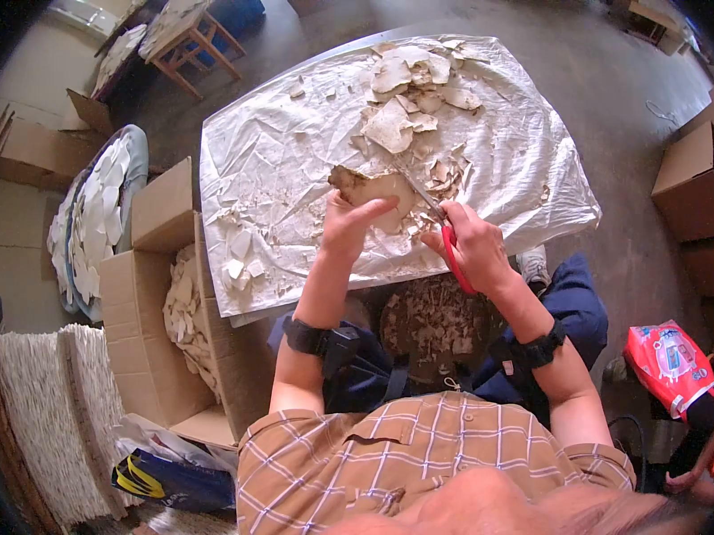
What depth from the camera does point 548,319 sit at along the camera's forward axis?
0.27m

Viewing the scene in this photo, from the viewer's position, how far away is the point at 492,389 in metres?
0.40

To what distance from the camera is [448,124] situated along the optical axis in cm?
47.4

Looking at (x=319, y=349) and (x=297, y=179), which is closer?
(x=319, y=349)

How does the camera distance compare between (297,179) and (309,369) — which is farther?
(297,179)

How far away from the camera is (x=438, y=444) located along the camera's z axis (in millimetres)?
227

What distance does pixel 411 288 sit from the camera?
29.46 inches

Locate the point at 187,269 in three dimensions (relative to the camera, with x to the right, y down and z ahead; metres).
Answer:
(-0.551, 0.000, 0.773)

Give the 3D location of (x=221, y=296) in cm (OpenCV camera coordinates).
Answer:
(-31.0, 6.3, 57.2)

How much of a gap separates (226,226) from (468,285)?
1.748ft

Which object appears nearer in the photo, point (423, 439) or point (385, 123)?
point (423, 439)

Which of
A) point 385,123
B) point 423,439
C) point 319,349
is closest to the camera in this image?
point 423,439

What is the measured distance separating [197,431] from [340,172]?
88.7cm

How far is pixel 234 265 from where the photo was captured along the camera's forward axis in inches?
21.99

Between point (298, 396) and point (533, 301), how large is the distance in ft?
1.06

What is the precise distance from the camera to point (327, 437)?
0.27 metres

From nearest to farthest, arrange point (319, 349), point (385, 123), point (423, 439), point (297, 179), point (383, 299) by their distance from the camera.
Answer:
point (423, 439), point (319, 349), point (385, 123), point (297, 179), point (383, 299)

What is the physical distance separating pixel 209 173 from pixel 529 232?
751mm

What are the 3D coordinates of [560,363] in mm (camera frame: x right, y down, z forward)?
(248, 113, 250)

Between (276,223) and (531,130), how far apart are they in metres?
0.57

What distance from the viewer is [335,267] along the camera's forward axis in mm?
332

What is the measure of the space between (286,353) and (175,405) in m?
0.78

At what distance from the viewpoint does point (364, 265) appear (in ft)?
1.62
